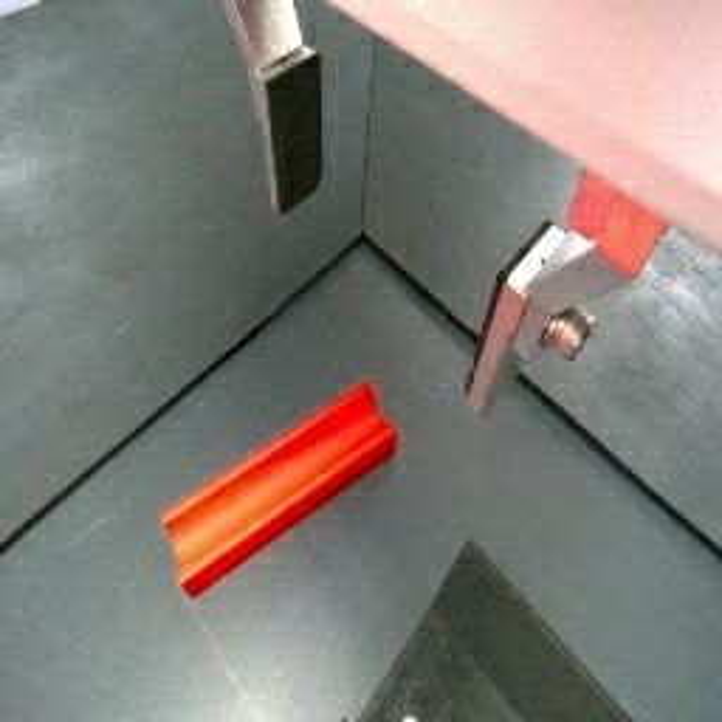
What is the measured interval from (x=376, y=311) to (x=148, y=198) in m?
0.186

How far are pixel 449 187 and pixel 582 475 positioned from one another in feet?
0.643

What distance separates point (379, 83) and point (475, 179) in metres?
0.117

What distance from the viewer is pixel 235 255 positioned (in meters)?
0.347

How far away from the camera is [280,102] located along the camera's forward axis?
125 mm

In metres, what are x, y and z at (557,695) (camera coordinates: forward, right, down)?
(0.224, 0.105, 0.127)

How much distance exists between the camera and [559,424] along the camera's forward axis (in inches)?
12.88

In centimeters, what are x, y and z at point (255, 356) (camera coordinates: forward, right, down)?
(35.5, -7.8, -0.4)

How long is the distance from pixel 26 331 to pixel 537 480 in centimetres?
34.6

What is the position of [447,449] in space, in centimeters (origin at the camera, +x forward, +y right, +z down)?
(31.7, 6.8, 4.6)

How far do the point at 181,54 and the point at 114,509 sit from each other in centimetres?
24.7

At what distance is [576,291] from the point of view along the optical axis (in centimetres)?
10.0

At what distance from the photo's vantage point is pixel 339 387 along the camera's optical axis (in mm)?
341

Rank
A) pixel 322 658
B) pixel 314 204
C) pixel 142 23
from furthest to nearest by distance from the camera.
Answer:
1. pixel 314 204
2. pixel 142 23
3. pixel 322 658

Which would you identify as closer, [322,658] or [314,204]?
[322,658]

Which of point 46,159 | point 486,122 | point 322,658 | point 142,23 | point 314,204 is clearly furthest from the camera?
point 314,204

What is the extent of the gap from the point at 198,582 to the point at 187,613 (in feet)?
0.059

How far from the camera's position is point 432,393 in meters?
0.339

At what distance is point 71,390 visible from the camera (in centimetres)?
29.3

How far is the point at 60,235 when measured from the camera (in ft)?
0.939

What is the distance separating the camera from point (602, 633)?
0.261m

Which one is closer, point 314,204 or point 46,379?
point 46,379

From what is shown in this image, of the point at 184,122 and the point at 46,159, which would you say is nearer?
the point at 46,159
